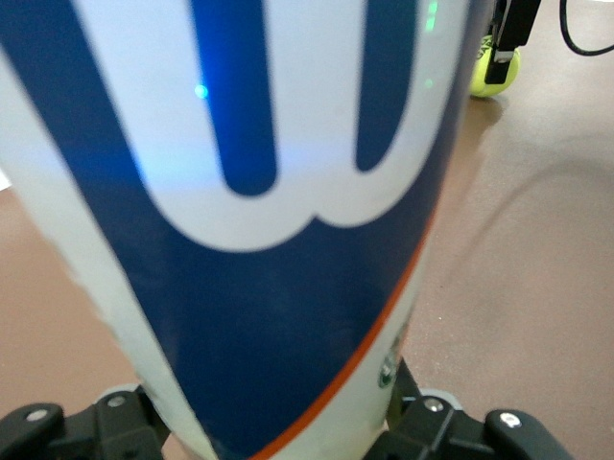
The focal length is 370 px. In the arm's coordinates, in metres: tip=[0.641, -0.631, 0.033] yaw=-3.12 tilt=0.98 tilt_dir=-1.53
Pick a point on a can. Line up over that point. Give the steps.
Can: pixel (269, 191)
Where the gripper would land: (292, 409)
Error right in the image ≈ 0.009 m, ignoring height (the point only appears left of the landing spot because of the viewpoint)
Error up in the image ≈ -0.035 m, ignoring height (the point only appears above the landing spot because of the viewpoint)
Image right, in the arm's axes = (cos(yaw), sin(yaw)) = (cos(-3.12), sin(-3.12)) = (-1.000, -0.022)
Image up, in the arm's axes = (-sin(yaw), cos(yaw)) = (0.022, -1.000)
Move = error right × image right + error up × image up = 0.009 × (-1.000, -0.022) + (-0.035) × (0.022, -1.000) = (-0.010, 0.035) m
Target = tip + move = (0.641, -0.631) + (-0.010, 0.035) = (0.631, -0.596) m
Length of the move = √((-0.010)² + 0.035²) = 0.036 m
Already lined up (within 0.02 m)? 0.036 ≥ 0.02, so no
